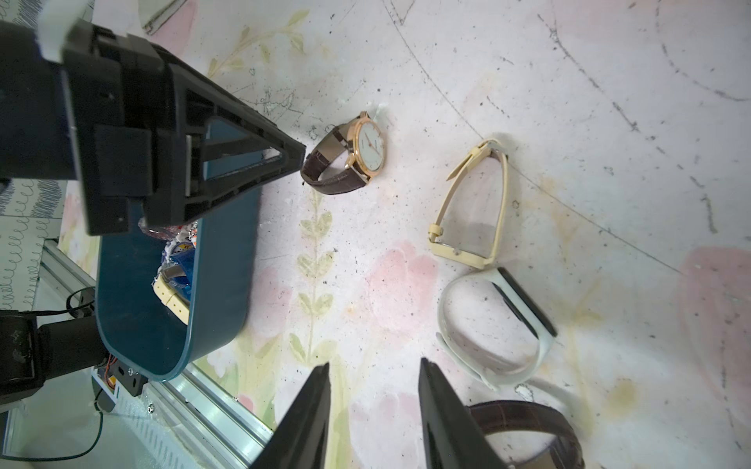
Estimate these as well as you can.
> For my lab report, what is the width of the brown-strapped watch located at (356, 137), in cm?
approx. 4.7 centimetres
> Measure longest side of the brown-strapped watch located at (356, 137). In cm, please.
approx. 6.6 centimetres
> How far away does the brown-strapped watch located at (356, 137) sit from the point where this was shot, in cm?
approx. 18.7 centimetres
